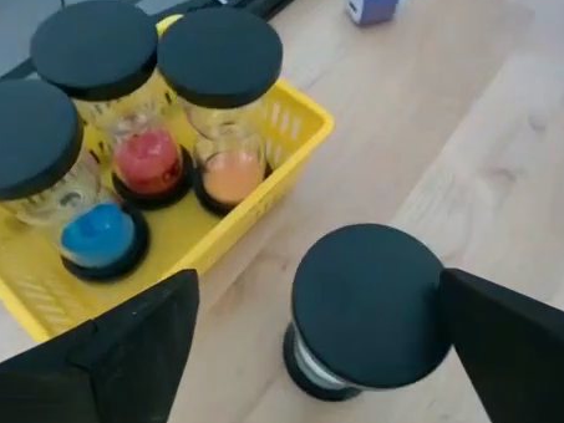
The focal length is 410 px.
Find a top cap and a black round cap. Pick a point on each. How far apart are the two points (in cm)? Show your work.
Top cap: pixel (95, 41), depth ≈ 14.7 cm
Black round cap: pixel (219, 51), depth ≈ 14.6 cm
Difference in the image plane ≈ 4.6 cm
Depth difference = 14.7 − 14.6 = 0.1 cm
Total distance = √(difference in the image plane² + depth difference²) = √(4.6² + 0.1²) = 4.6 cm
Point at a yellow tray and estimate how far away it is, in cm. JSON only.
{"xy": [50, 300], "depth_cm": 17.3}
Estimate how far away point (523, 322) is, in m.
0.075
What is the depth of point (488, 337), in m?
0.085
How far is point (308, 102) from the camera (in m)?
0.192
